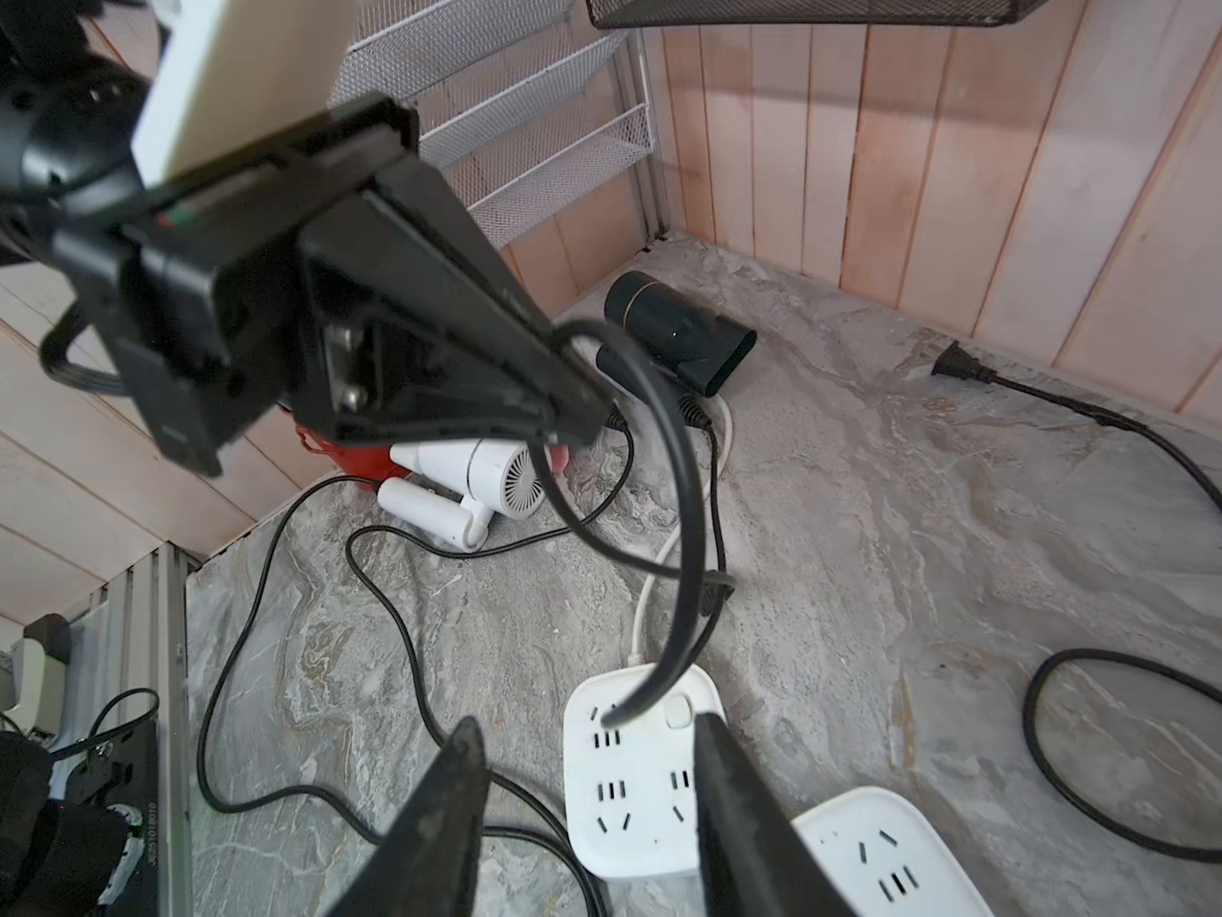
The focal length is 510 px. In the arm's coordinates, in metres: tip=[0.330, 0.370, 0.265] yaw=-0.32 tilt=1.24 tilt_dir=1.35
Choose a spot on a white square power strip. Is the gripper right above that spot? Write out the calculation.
White square power strip: pixel (630, 766)
Where the gripper would land: (727, 895)
Offset right in the picture ≈ -0.043 m
Offset up in the picture ≈ 0.052 m
Picture right, in the arm's axes = (cos(yaw), sin(yaw)) = (cos(-0.32), sin(-0.32)) = (0.949, -0.315)
Picture up, in the arm's axes = (-sin(yaw), cos(yaw)) = (0.315, 0.949)
Move = offset right × picture right + offset up × picture up = -0.043 × (0.949, -0.315) + 0.052 × (0.315, 0.949) = (-0.024, 0.063) m
Target = tip + move = (0.330, 0.370) + (-0.024, 0.063) = (0.306, 0.433) m
Distance to move = √((-0.024)² + 0.063²) = 0.067 m
Lined up (within 0.02 m)? 0.067 ≥ 0.02, so no
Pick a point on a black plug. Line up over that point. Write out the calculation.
Black plug: pixel (955, 364)
Where the gripper would land: (727, 895)
Offset right in the picture ≈ 0.238 m
Offset up in the picture ≈ 0.308 m
Picture right, in the arm's axes = (cos(yaw), sin(yaw)) = (cos(-0.32), sin(-0.32)) = (0.949, -0.315)
Picture up, in the arm's axes = (-sin(yaw), cos(yaw)) = (0.315, 0.949)
Move = offset right × picture right + offset up × picture up = 0.238 × (0.949, -0.315) + 0.308 × (0.315, 0.949) = (0.323, 0.217) m
Target = tip + move = (0.330, 0.370) + (0.323, 0.217) = (0.653, 0.587) m
Distance to move = √(0.323² + 0.217²) = 0.389 m
Lined up already (within 0.02 m)? 0.389 ≥ 0.02, so no
